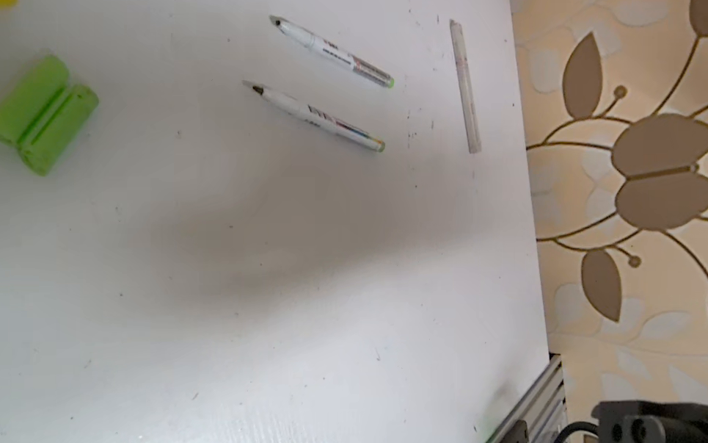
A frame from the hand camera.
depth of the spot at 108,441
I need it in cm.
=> 22.5 centimetres
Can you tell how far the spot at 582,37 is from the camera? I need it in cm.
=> 74.4 centimetres
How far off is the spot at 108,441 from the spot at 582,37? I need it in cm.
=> 77.1 centimetres
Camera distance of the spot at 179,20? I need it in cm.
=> 29.1 centimetres
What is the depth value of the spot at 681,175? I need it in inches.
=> 26.6 inches
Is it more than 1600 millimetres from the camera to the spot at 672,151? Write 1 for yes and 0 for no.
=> 0
